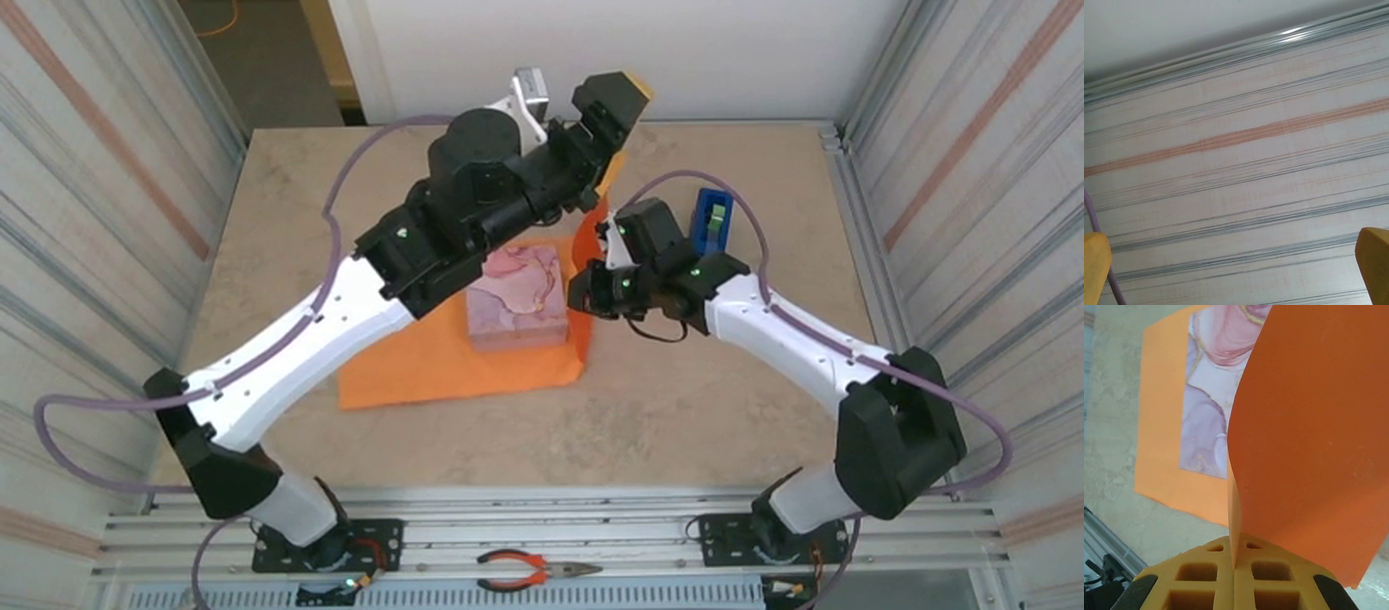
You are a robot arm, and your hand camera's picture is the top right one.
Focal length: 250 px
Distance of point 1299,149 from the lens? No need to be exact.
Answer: 0.63 meters
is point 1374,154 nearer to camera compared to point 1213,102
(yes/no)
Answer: yes
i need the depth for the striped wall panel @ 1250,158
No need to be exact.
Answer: 0.65 meters
